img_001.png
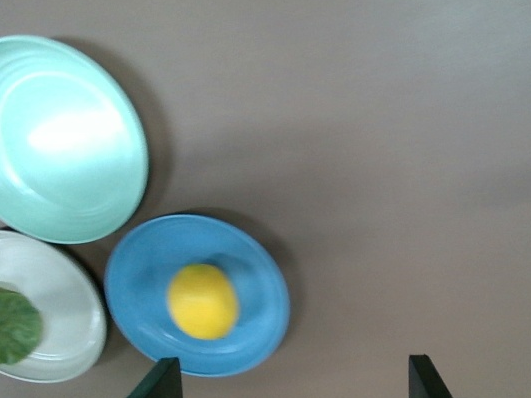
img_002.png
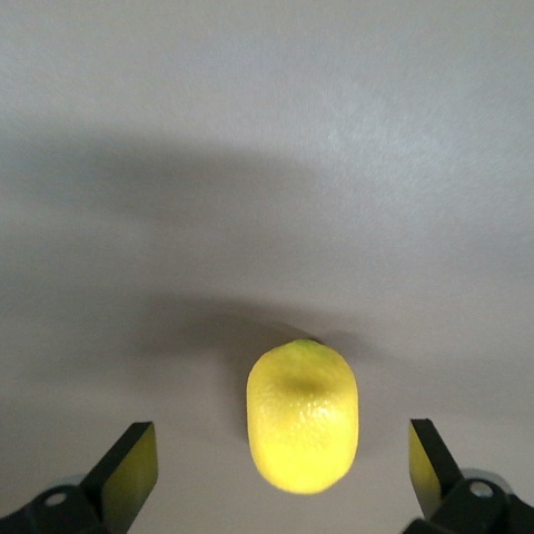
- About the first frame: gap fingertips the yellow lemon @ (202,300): 235 millimetres
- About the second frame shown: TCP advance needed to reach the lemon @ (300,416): 34 millimetres
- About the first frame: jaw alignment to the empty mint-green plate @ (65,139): Left by 243 millimetres and up by 115 millimetres
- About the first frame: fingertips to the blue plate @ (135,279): 328 millimetres
